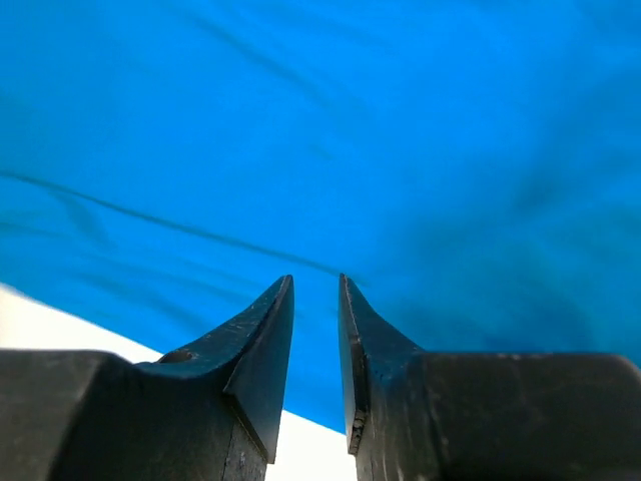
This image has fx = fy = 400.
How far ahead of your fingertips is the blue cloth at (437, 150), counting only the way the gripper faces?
Approx. 0.117 m
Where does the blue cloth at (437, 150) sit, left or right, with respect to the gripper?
Right
